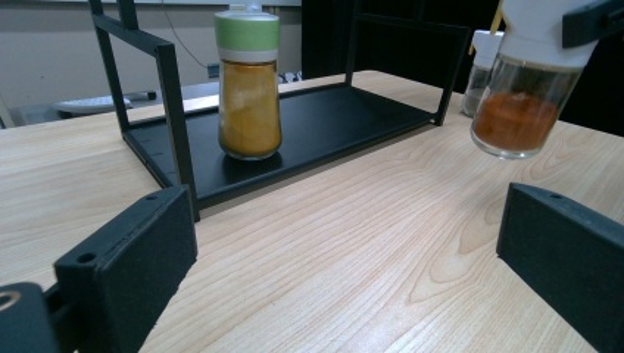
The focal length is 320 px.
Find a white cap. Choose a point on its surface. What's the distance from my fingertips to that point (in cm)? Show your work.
Where the fingertips would meet: at (341, 195), depth ≈ 11.2 cm
White cap: at (486, 41), depth ≈ 50.1 cm
Ahead = object depth − fingertip depth = 50.1 − 11.2 = 38.9 cm
Right of the fingertips ≈ 26.8 cm
Down from the fingertips ≈ -22.0 cm
Straight-line distance = √(ahead² + right² + down²) = √(38.9² + 26.8² + (-22.0)²) = 52.1 cm
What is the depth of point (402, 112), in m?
0.556
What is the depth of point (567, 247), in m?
0.076
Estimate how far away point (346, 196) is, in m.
0.341
